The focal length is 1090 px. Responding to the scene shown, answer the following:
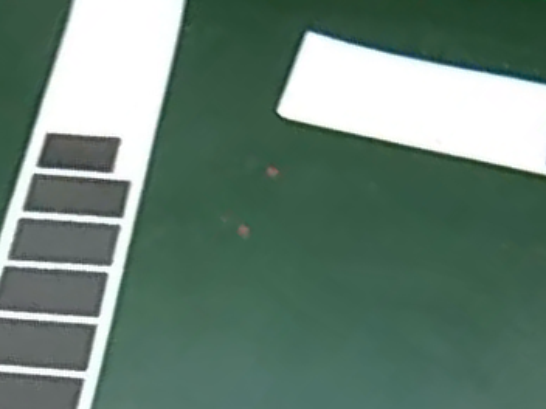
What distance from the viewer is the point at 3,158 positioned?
0.536m

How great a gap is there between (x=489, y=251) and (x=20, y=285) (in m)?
0.214

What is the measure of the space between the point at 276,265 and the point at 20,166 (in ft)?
0.448

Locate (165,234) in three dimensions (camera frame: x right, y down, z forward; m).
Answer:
(-0.050, 0.014, 0.505)

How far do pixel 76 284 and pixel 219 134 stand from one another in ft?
0.345

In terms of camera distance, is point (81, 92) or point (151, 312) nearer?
point (151, 312)

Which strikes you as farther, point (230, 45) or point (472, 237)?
point (230, 45)

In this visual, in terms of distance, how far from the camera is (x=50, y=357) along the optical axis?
1.548 ft

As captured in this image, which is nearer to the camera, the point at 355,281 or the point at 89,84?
the point at 355,281

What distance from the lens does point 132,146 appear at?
54.2 cm

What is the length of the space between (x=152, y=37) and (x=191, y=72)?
0.107 ft

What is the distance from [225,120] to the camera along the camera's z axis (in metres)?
0.547

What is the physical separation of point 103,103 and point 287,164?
0.101 m

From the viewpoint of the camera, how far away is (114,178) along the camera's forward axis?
53.0 cm

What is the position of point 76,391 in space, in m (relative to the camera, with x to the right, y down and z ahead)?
(-0.082, 0.079, 0.462)

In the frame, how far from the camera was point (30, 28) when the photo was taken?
0.592m

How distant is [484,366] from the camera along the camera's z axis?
464 millimetres

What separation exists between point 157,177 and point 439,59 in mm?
168

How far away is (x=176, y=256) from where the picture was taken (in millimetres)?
498

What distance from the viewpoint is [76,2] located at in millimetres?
598

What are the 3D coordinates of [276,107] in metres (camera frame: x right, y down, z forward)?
(0.002, -0.049, 0.552)
